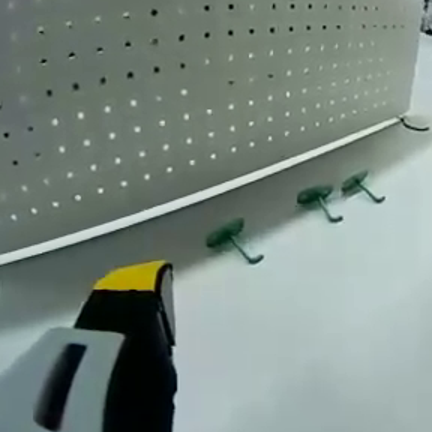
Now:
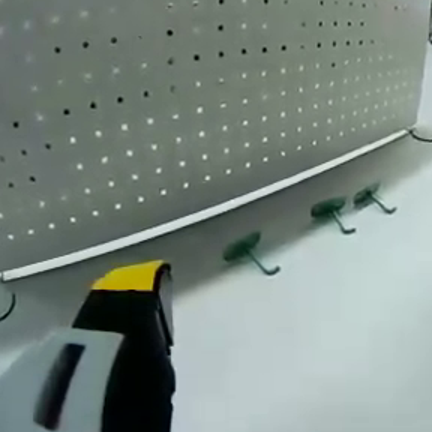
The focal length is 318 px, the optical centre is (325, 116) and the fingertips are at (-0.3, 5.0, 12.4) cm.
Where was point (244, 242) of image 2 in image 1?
[227, 229]
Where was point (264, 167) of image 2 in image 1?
[251, 152]
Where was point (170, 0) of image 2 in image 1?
out of view
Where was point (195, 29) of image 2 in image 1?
[181, 9]
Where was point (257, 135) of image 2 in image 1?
[243, 119]
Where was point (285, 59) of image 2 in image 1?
[273, 41]
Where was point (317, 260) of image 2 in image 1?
[303, 248]
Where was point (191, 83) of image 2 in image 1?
[176, 64]
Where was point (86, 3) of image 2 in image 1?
out of view
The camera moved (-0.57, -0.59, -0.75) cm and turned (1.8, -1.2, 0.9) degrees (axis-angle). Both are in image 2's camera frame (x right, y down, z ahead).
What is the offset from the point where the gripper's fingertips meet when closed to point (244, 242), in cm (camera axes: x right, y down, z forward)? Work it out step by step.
In image 1: (227, 229)
Lens distortion: too large to triangulate
Estimated depth ≈ 28.6 cm
Right of the camera ≈ -8.0 cm
Down from the camera ≈ 12.2 cm
Offset = (right, down, depth) − fingertips = (-8.0, 12.2, 28.6) − (-0.3, 5.0, 12.4) = (-7.7, 7.2, 16.2) cm
Is that point where the fingertips would close? no
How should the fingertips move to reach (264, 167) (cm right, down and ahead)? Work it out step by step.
In image 1: (251, 152)
Lens distortion: small
With the camera's turn undone = (251, 152) rotated by (-1.8, 1.2, -0.9) degrees = (258, 163)
Disparity in x = 258 − 264 = -6 px, too small to triangulate
Estimated depth ≈ 37.5 cm
Right of the camera ≈ -7.4 cm
Down from the camera ≈ 6.1 cm
Offset = (right, down, depth) − fingertips = (-7.4, 6.1, 37.5) − (-0.3, 5.0, 12.4) = (-7.1, 1.1, 25.1) cm
Is that point where the fingertips would close? no
